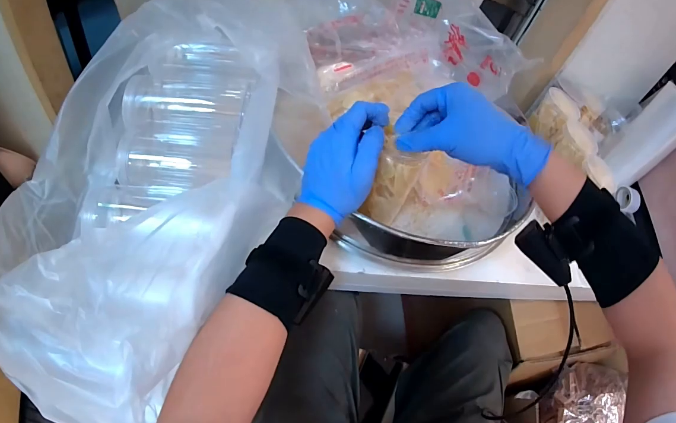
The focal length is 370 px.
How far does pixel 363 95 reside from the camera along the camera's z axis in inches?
21.31

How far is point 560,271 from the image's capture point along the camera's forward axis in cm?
31.6

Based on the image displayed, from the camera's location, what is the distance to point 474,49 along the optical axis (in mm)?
541

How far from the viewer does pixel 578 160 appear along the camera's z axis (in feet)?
1.627

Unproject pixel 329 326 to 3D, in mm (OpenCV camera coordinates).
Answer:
(-12, 160, 492)

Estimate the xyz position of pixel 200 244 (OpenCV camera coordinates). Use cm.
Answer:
(-11.0, 2.4, 27.5)

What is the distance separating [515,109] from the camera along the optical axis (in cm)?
60.5

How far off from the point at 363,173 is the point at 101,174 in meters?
0.303

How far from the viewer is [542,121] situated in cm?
57.1

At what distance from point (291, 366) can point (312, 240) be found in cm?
21.4

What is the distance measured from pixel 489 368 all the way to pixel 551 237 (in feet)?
0.998

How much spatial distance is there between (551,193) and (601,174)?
28.9 centimetres

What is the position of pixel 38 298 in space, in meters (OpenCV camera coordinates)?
(-0.213, 0.054, 0.189)

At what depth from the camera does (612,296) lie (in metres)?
0.256

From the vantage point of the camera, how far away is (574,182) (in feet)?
0.878

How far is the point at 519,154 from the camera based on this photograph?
284 millimetres

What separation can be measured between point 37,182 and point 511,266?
0.672 m
